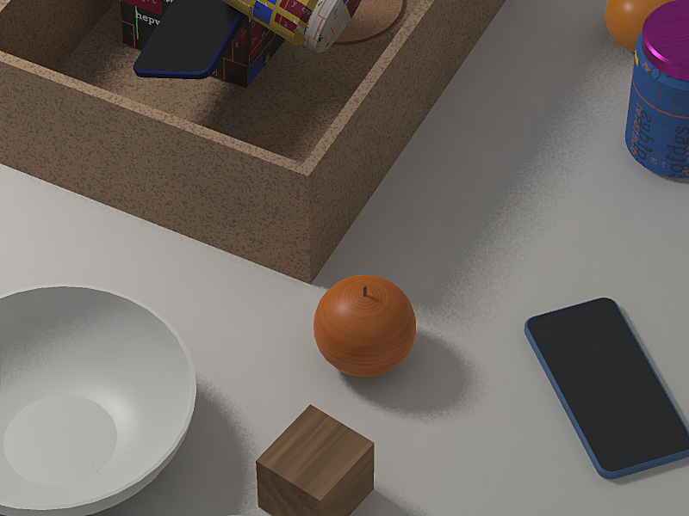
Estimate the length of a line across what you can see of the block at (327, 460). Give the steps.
Real size ≈ 8.1 cm
Edges: (257, 460), (373, 460)
Size in the image = 373 - 257 = 116 px
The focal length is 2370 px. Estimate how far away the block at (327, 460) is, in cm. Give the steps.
Depth = focal length * real size / size in the image = 2370 * 8.1 / 116 = 165.5 cm
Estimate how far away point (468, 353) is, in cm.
174.9
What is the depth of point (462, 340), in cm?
175.7
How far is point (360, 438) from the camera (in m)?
1.630
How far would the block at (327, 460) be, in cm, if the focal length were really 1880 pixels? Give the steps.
Depth = focal length * real size / size in the image = 1880 * 8.1 / 116 = 131.3 cm
